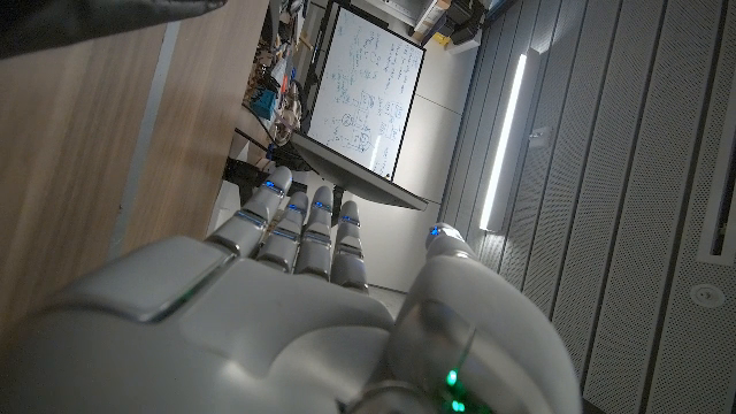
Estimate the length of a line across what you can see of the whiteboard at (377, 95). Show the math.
Physical span ~ 75.2 cm
Edges: (321, 81), (409, 104)
Apparent span = sqrt((409 - 321)**2 + (104 - 81)**2) = 91 px
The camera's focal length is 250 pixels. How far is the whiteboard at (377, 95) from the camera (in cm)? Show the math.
Distance = focal length * physical span / apparent span = 250 * 75.2 / 91 = 206.6 cm
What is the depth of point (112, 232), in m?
0.217
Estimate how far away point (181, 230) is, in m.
0.358
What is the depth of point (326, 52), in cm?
202.2
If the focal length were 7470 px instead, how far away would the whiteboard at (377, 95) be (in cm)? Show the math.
Distance = focal length * physical span / apparent span = 7470 * 75.2 / 91 = 6173.0 cm
